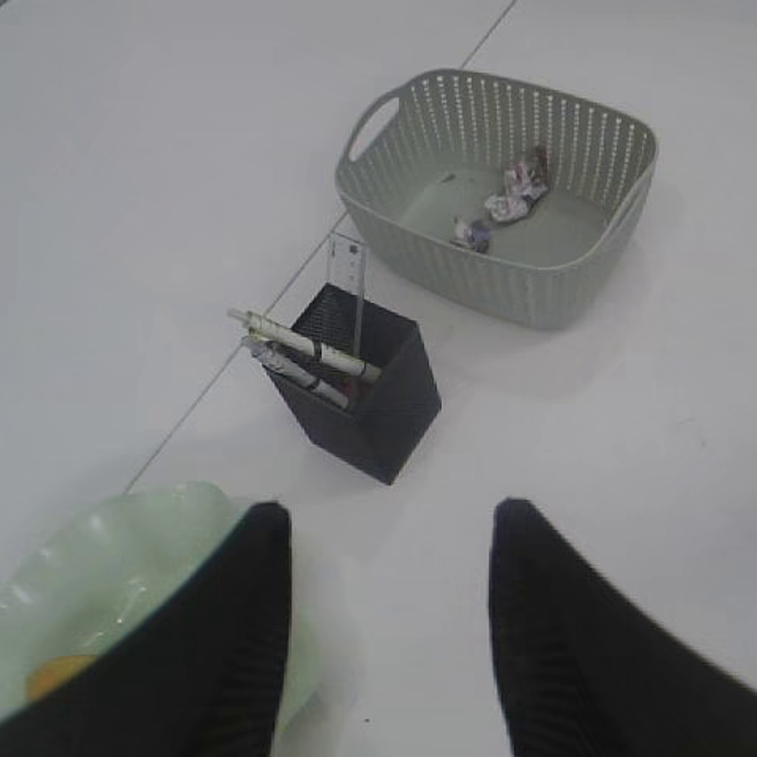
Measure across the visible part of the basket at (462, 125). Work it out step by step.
True size ≈ 17.2 cm
Edge pixels: (452, 299), (524, 84)
Size in pixels = sqrt((524 - 452)^2 + (299 - 84)^2) = 227 px
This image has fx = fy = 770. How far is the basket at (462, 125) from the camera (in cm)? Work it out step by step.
Depth = focal length * true size / size in pixels = 770 * 17.2 / 227 = 58.3 cm
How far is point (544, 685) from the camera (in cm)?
8.8
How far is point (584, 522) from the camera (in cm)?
48.8
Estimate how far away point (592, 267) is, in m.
0.503
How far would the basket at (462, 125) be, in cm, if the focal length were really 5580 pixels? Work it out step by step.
Depth = focal length * true size / size in pixels = 5580 * 17.2 / 227 = 422.8 cm
